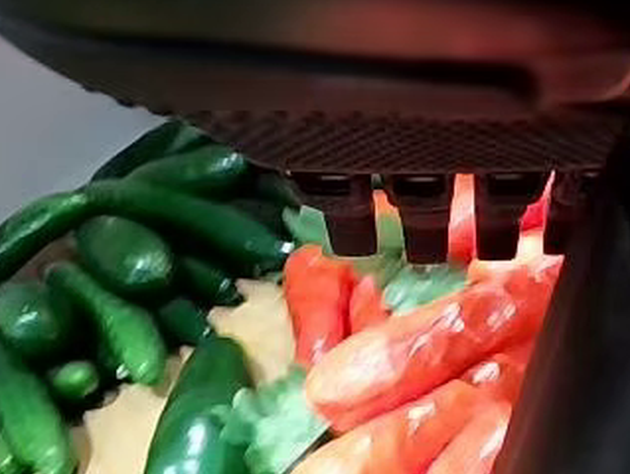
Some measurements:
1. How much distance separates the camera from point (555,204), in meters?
0.115 m, roughly.
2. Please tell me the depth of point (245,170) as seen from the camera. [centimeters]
That's 51.6 cm.
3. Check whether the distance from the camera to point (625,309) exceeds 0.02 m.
Yep
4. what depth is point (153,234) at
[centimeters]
46.5 cm.
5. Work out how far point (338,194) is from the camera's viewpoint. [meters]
0.133 m from the camera.
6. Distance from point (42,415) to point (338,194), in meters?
Roughly 0.329 m.
